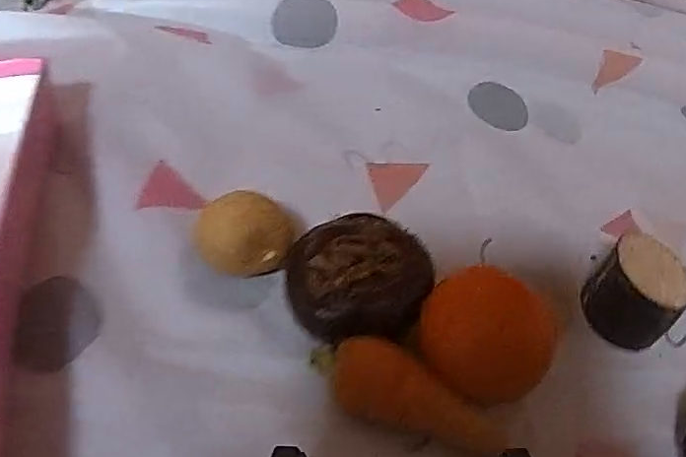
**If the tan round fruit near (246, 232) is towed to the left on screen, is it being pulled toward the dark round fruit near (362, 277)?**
no

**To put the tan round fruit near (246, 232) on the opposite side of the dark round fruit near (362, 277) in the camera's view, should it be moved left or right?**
right

